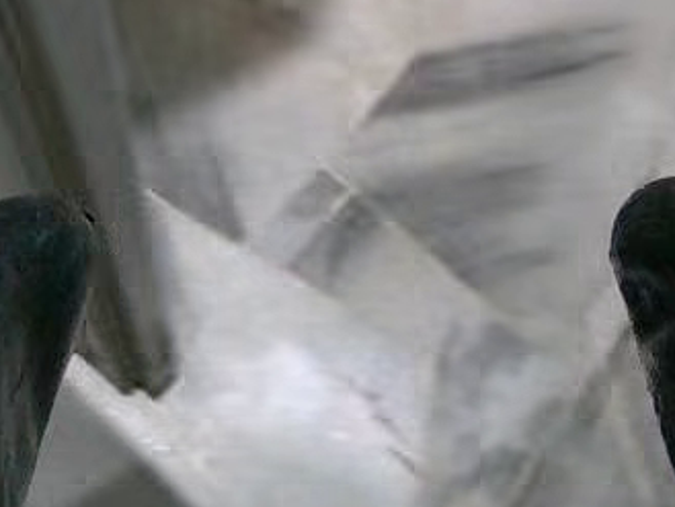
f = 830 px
Q1. the depth at the spot at pixel [532, 48]? Roughly is fine. Say it as you would aloud.
A1. One hundred four centimetres

Q2. If you measured from the camera, would the spot at pixel [132, 407] or the spot at pixel [300, 40] be closer?
A2. The spot at pixel [132, 407]

Q3. Between the spot at pixel [15, 438] and the spot at pixel [343, 313], which is at greater depth?
A3. The spot at pixel [343, 313]

Q4. Quick one: depth of the spot at pixel [550, 349]? Roughly is fine. Say it as you would aloud.
A4. Eighty-seven centimetres

